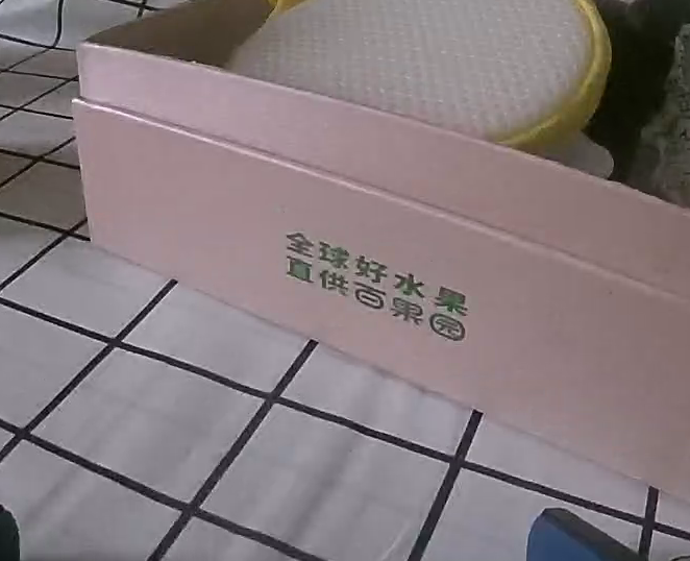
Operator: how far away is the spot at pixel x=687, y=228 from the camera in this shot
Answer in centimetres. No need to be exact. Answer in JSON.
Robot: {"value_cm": 13}
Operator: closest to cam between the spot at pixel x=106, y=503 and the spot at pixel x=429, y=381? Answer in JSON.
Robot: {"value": "spot at pixel x=106, y=503"}
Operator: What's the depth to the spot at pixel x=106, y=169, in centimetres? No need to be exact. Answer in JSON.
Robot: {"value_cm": 20}
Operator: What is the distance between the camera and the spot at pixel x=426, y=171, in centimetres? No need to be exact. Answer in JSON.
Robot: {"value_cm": 15}
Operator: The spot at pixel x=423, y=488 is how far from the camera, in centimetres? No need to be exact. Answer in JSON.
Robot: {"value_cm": 16}
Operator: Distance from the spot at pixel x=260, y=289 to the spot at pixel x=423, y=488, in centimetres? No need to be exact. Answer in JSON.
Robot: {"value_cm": 7}
